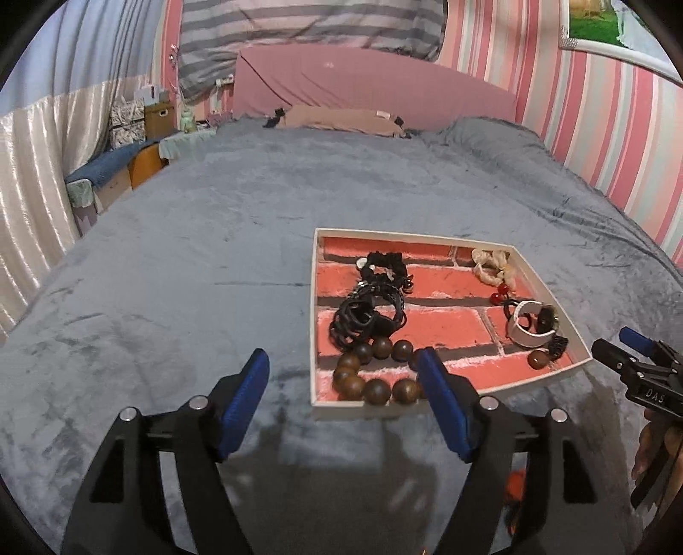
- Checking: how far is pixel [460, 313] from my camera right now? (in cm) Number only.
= 29.4
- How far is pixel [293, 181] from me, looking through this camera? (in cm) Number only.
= 55.6
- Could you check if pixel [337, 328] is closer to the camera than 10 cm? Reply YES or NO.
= NO
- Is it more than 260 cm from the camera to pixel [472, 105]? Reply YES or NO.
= NO
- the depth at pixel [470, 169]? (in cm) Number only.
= 90.5
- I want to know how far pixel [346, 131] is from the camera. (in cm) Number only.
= 117.3
